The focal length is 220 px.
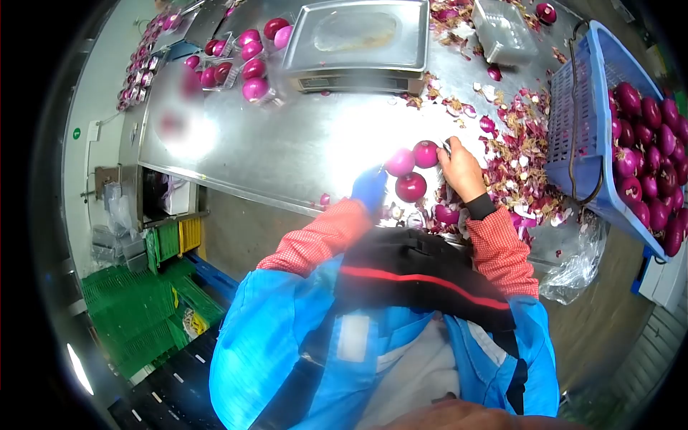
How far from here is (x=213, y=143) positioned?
61.6 cm

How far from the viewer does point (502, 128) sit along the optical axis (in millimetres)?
445

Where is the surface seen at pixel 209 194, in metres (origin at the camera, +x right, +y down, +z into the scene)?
(-1.410, -0.167, 1.581)

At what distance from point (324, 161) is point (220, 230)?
5.104 feet

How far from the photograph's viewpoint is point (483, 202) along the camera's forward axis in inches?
14.24

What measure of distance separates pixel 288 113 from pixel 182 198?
147.7cm

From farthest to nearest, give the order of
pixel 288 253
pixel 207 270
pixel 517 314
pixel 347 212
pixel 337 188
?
pixel 207 270 → pixel 337 188 → pixel 347 212 → pixel 288 253 → pixel 517 314

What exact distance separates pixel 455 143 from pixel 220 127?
0.742m

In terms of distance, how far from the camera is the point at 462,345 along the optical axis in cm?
16.9

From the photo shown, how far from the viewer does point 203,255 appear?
64.81 inches

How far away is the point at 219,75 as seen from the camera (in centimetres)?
49.4

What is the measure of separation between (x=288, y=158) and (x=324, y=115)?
155mm

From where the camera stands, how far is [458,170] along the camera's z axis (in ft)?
1.226

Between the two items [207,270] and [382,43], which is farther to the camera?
[207,270]

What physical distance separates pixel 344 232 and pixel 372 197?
99 mm

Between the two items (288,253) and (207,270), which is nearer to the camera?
(288,253)

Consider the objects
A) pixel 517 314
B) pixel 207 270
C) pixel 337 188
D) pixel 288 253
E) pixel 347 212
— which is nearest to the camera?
pixel 517 314

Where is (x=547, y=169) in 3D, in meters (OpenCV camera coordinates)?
(0.437, -0.107, 0.399)

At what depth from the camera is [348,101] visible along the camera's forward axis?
512 mm

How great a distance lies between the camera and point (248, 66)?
46.2cm

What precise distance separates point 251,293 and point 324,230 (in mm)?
186

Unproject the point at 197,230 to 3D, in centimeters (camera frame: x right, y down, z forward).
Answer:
(-157.8, 15.7, 157.6)

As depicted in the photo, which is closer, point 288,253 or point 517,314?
point 517,314
